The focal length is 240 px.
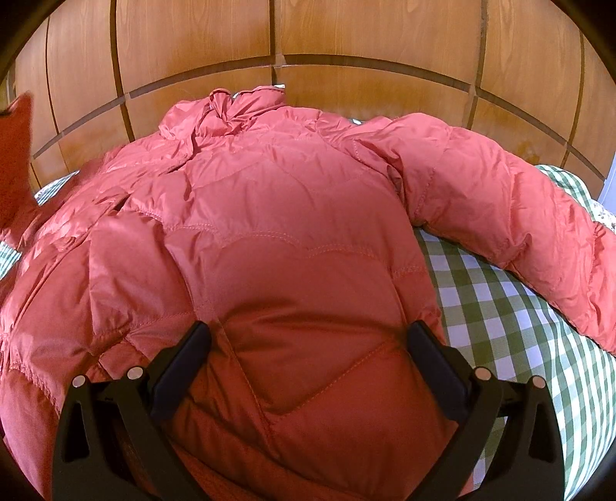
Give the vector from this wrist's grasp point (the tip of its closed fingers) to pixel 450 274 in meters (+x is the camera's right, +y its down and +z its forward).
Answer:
(0.114, -0.026, 0.036)

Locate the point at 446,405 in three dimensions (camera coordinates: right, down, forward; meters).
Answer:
(0.052, 0.054, 0.066)

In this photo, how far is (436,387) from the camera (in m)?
0.07

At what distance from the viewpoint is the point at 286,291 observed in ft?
0.41

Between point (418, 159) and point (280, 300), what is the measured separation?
177mm

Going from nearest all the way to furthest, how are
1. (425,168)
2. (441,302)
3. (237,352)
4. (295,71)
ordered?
(237,352)
(441,302)
(425,168)
(295,71)

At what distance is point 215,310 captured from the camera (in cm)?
12.3

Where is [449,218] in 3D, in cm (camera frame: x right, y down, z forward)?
(13.0, -3.9, 18.6)

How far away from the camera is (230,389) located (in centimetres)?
9.7

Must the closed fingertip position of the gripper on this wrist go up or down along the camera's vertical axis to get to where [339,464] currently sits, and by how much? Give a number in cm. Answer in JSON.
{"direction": "down", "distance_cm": 5.5}

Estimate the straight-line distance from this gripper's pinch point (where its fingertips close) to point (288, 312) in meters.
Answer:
0.02

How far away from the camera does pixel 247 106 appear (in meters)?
0.28

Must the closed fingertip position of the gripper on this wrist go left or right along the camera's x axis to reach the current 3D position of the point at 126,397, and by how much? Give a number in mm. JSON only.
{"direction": "left", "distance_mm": 58}

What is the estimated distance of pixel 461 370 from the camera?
6.7 centimetres

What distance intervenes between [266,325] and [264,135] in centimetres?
22.7

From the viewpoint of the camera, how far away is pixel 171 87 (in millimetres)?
337

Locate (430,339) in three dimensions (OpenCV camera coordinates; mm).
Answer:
(53, 34, 89)

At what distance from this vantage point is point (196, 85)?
34.4 cm

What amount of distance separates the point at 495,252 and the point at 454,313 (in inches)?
3.30

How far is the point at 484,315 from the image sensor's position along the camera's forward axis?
0.14 meters

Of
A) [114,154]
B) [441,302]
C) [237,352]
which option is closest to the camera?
[237,352]

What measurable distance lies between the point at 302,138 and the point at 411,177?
12.7 centimetres

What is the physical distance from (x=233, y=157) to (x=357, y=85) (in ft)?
1.02

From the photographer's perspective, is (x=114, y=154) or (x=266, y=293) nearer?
(x=266, y=293)

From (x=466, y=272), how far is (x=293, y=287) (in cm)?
14.5

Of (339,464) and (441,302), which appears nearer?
(339,464)

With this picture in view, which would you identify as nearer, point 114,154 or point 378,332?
point 378,332
